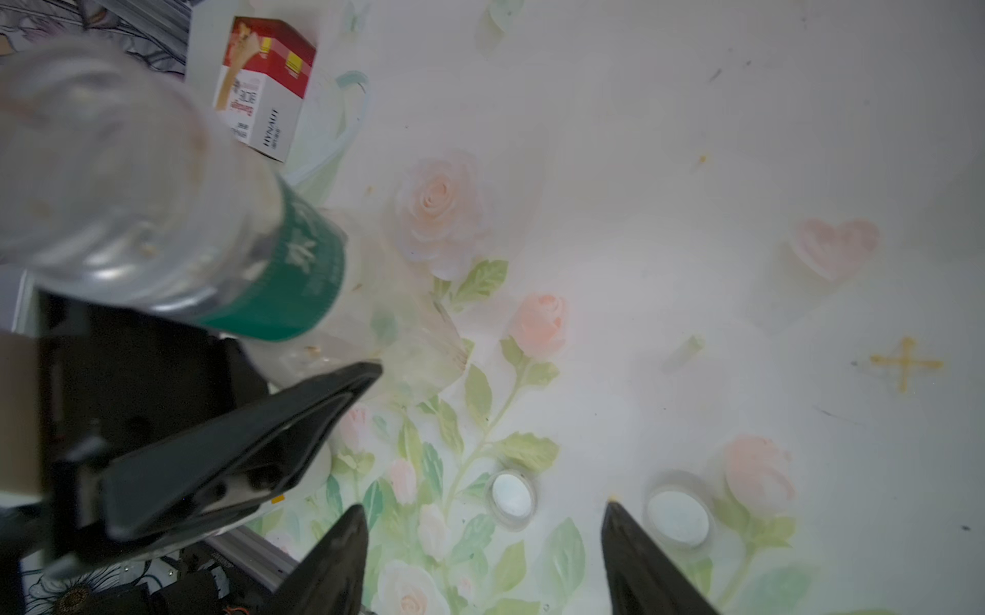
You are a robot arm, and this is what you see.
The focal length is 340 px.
<question>Give me the fingertip distance to the bottle. Reply in plain English.</question>
<answer>The bottle sits 7.7cm from the gripper's fingertips.</answer>
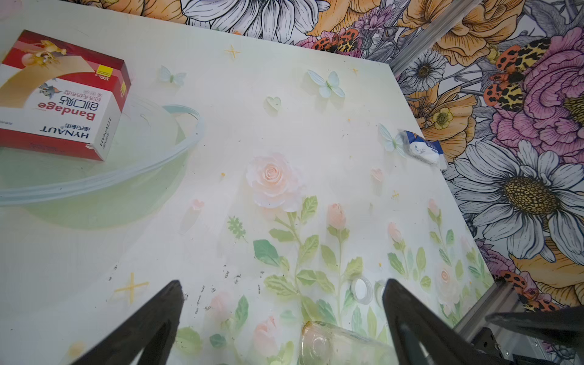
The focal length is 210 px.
<question>Give me the fingertip distance to the red-and-white box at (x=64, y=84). Reply in plain English.</question>
<answer>The red-and-white box sits 34.9cm from the gripper's fingertips.</answer>
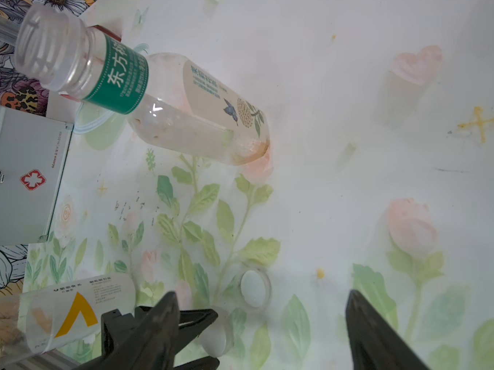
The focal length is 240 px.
<question>Give me the fingertip distance to the white cap at (x=51, y=39). Reply in plain English.</question>
<answer>The white cap at (x=51, y=39) sits 15.0cm from the gripper's fingertips.</answer>
